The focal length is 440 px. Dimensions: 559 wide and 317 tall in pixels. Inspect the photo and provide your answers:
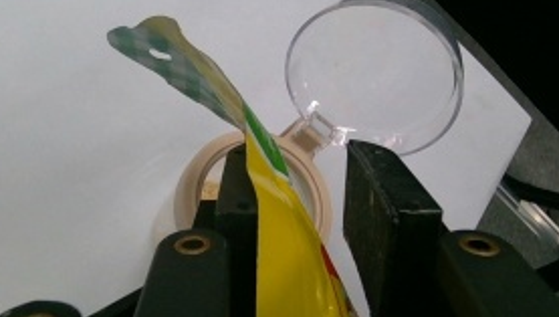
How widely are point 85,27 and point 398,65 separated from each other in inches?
9.04

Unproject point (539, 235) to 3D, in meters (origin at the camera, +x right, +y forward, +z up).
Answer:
(0.813, 1.382, -0.240)

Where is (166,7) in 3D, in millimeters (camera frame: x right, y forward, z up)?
(-89, 344, 119)

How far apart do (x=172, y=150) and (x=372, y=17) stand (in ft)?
0.576

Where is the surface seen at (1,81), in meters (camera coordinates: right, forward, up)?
(-0.179, 0.275, 0.049)

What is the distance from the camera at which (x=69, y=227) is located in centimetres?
26.2

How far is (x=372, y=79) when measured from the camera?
0.205 meters

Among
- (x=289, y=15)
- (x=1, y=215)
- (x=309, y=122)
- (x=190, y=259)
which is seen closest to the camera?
(x=190, y=259)

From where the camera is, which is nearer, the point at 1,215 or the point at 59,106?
the point at 1,215

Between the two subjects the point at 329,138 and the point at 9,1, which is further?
the point at 9,1

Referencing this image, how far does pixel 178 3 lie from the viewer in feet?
1.146

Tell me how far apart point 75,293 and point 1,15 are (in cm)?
19.2

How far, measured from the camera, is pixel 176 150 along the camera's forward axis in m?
0.307

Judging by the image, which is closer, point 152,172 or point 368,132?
point 368,132

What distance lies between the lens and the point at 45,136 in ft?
0.900

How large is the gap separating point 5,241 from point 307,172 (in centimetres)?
17.9

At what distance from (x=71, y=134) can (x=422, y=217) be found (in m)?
0.262

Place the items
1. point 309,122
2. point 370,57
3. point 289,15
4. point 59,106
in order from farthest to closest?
point 289,15
point 59,106
point 309,122
point 370,57

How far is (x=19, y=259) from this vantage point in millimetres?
245

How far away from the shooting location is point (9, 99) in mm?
273

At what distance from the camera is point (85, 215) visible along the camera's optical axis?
268 mm

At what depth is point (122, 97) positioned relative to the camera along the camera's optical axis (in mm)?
304
